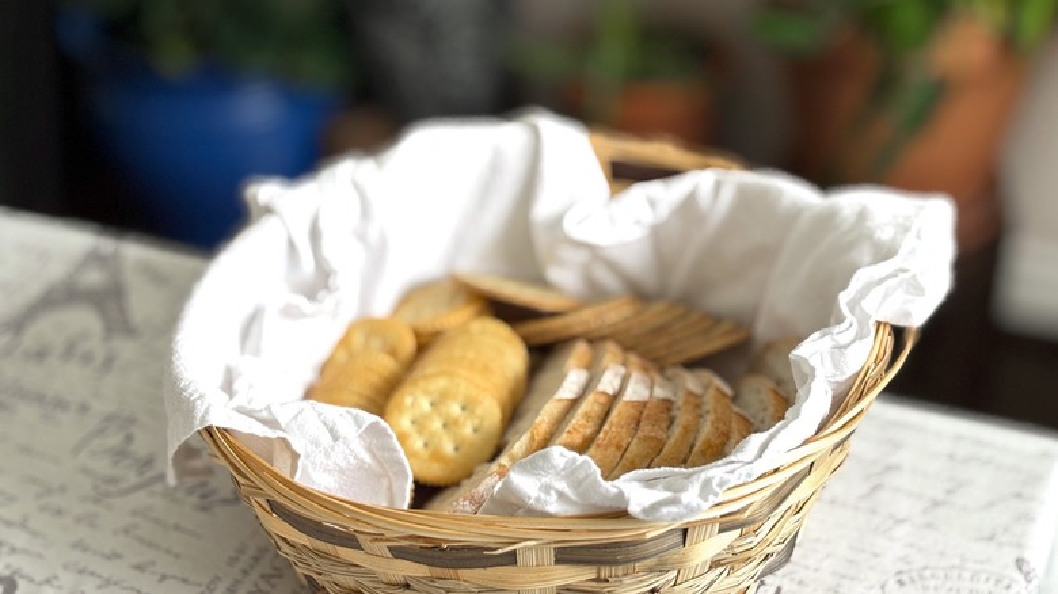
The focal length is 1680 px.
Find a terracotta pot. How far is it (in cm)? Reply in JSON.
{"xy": [935, 140], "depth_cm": 130.2}
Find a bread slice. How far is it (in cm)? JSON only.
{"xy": [539, 425], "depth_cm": 73.9}
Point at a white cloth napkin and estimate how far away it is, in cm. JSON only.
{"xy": [562, 246], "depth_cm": 85.1}
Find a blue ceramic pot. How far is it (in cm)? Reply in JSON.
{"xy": [196, 137], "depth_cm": 139.1}
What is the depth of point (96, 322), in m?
0.880
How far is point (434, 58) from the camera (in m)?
1.421
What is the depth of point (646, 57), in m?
1.411
